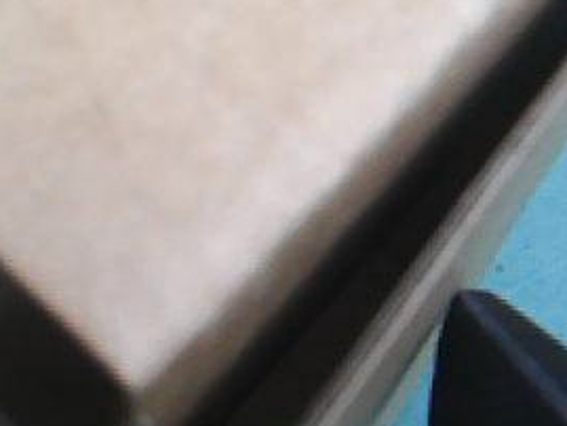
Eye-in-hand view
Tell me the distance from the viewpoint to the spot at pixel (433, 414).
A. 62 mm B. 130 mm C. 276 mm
B. 130 mm
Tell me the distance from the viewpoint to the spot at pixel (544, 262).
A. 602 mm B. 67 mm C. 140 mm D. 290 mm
D. 290 mm
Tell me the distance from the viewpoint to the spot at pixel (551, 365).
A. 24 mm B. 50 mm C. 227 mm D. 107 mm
D. 107 mm
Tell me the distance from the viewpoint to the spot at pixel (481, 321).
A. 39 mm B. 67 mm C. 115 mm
C. 115 mm
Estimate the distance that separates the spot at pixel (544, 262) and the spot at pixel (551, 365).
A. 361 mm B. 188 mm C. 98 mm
B. 188 mm
